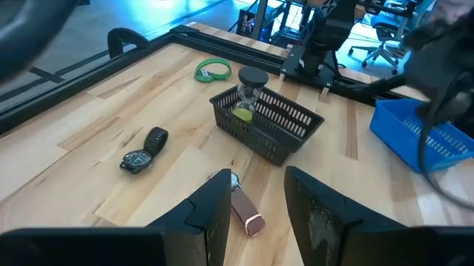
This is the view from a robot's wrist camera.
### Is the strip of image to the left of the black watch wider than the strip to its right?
No.

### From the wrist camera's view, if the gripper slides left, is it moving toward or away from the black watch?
Toward.

